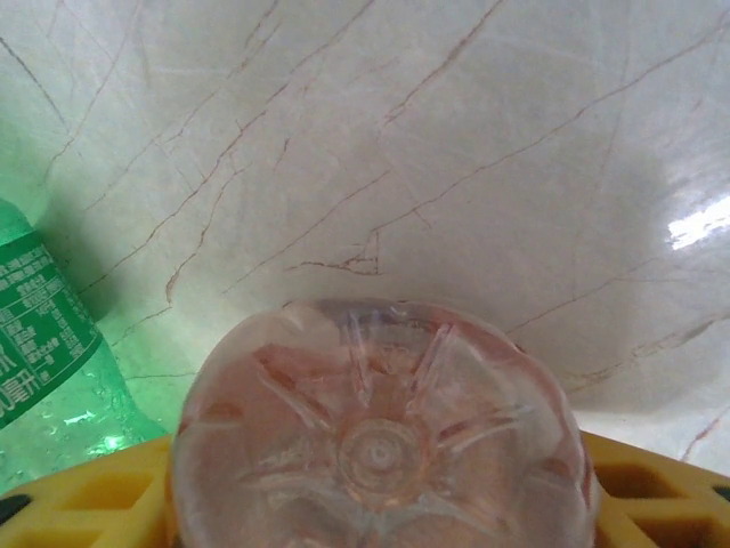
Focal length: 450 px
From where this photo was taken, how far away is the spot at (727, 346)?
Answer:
roughly 3.1 inches
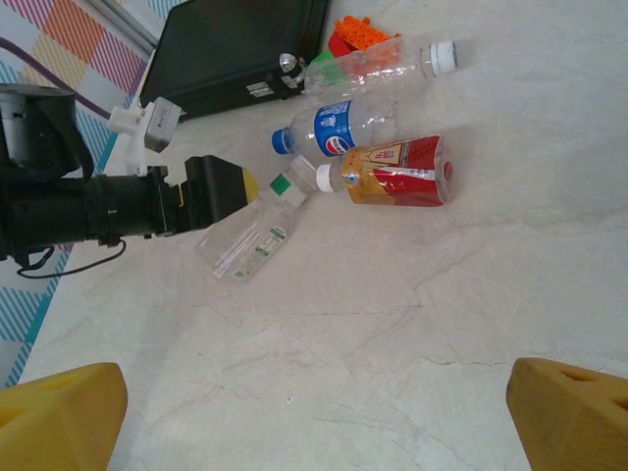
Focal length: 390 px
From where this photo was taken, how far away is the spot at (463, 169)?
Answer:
roughly 14.8 inches
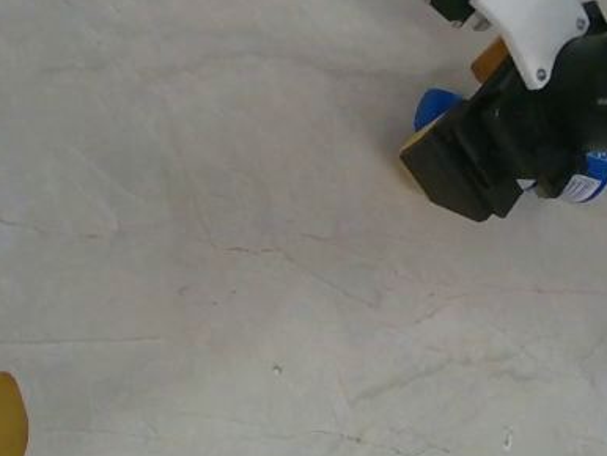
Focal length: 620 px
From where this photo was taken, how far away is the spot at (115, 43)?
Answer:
roughly 12.9 inches
